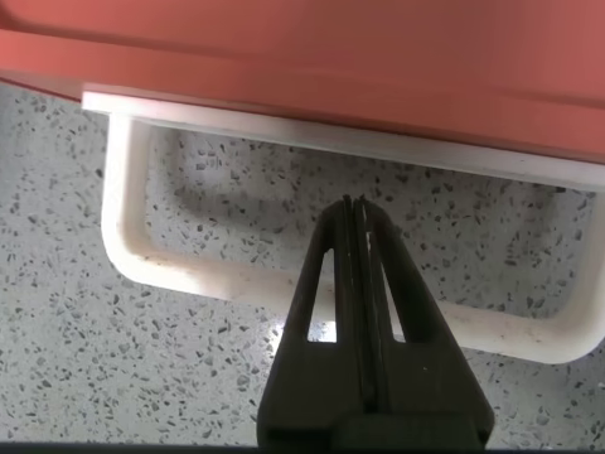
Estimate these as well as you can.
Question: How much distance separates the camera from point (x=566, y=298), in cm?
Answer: 14.7 centimeters or so.

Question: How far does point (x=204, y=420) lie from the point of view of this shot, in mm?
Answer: Maybe 176 millimeters.

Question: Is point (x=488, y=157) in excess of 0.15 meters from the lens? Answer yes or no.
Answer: no

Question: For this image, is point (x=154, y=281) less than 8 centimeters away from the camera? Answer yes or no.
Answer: no

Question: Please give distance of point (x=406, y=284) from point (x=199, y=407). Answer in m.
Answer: The distance is about 0.123 meters.

